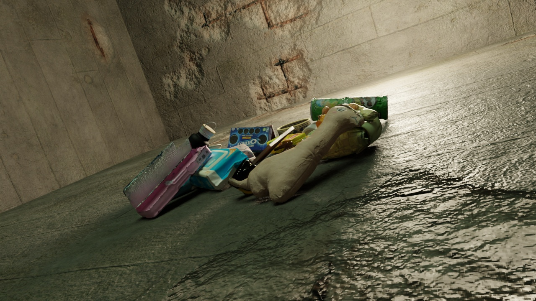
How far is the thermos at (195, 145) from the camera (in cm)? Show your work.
Edge pixels: (209, 122), (172, 184)
Real size across the view ~ 20.6 cm
Size in pixels = sqrt((209 - 172)**2 + (184 - 122)**2) = 72 px
Focal length ~ 380 px
Depth = focal length * real size / size in pixels = 380 * 20.6 / 72 = 108.7 cm
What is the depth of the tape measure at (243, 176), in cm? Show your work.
Edge pixels: (255, 165), (238, 190)
Real size across the view ~ 6.3 cm
Size in pixels = sqrt((255 - 238)**2 + (190 - 165)**2) = 30 px
Depth = focal length * real size / size in pixels = 380 * 6.3 / 30 = 79.8 cm
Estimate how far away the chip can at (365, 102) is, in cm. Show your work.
Edge pixels: (310, 108), (388, 107)
Real size across the view ~ 22.9 cm
Size in pixels = sqrt((388 - 310)**2 + (108 - 107)**2) = 78 px
Depth = focal length * real size / size in pixels = 380 * 22.9 / 78 = 111.6 cm
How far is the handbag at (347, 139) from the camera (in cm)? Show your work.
Edge pixels: (304, 130), (382, 130)
Real size across the view ~ 17.4 cm
Size in pixels = 382 - 304 = 78 px
Depth = focal length * real size / size in pixels = 380 * 17.4 / 78 = 84.8 cm
